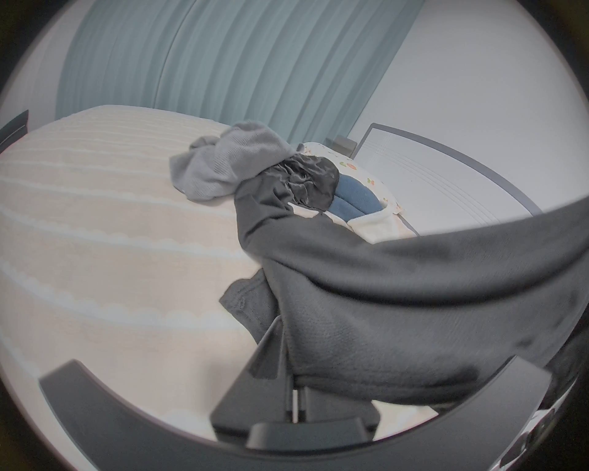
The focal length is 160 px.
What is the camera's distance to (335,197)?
1.200ft

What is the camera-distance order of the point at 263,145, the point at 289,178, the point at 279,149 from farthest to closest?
1. the point at 289,178
2. the point at 279,149
3. the point at 263,145

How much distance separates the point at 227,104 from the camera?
3.180 ft

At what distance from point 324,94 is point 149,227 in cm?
155.6

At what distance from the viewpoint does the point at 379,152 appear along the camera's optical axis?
2.956ft

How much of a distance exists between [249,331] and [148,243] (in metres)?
0.134

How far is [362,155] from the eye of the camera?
1.049 metres

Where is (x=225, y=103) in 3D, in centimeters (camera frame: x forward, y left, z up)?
(96.0, 53.0, 102.8)

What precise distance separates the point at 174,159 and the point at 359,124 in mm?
1521

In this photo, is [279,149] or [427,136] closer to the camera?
[279,149]

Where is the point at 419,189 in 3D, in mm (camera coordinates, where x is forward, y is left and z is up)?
(636, -613, 221)

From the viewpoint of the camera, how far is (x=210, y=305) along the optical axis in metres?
0.121

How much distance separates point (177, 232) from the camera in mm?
155

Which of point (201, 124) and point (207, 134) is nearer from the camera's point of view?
point (207, 134)

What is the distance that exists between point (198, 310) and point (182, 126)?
70.1 cm

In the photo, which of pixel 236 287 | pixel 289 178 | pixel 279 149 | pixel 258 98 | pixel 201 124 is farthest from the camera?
pixel 258 98

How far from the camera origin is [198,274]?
0.443 ft

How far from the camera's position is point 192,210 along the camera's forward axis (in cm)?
19.1

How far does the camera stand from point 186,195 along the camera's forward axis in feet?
0.643

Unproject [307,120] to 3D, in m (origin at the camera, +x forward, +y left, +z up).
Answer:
(1.205, -0.122, 1.009)

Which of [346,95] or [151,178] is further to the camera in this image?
[346,95]

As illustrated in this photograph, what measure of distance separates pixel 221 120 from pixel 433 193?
4.926 ft

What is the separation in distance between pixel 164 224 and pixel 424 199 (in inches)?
35.53
